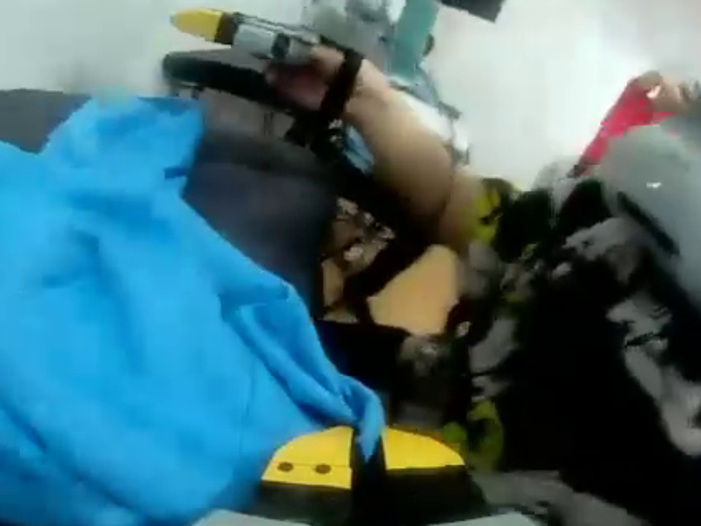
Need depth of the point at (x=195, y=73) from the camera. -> That's 102.6 centimetres.
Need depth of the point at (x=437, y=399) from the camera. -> That's 35.9 centimetres.
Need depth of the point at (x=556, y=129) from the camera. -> That's 186.5 centimetres.
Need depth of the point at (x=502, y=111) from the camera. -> That's 188.1 centimetres.
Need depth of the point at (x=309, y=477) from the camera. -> That's 7.7 centimetres.
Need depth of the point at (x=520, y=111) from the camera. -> That's 185.6 centimetres.
